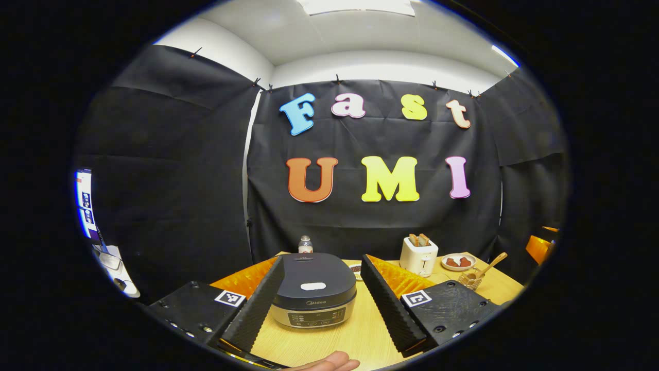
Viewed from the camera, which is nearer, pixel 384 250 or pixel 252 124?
pixel 384 250

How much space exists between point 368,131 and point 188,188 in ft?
3.674

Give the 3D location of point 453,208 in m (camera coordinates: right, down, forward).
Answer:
(0.766, 0.150, 0.785)

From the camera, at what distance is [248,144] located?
39.76 inches

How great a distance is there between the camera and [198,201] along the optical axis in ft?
2.257

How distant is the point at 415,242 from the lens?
58.4 cm

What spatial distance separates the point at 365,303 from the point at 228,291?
0.522 meters

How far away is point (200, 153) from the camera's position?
68.9cm

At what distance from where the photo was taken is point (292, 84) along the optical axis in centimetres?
109.6

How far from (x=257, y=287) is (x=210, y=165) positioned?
3.112ft

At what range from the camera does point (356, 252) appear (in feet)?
2.920

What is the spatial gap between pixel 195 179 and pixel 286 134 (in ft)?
2.175

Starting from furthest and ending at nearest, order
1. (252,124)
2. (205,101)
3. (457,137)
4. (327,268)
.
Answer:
(252,124) > (457,137) > (205,101) > (327,268)

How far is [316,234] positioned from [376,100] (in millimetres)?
1066

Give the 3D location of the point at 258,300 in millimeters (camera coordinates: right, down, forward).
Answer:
(-42, 77, 69)

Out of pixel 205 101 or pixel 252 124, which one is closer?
pixel 205 101

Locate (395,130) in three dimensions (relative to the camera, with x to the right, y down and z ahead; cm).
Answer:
(42.0, -41.1, 92.3)

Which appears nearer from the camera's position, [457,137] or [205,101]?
[205,101]

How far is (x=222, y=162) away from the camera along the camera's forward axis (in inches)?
32.44

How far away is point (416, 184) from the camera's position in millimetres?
872

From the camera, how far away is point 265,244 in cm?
96.5

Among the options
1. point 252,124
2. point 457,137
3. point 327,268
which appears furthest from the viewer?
point 252,124

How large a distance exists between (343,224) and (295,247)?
0.340m
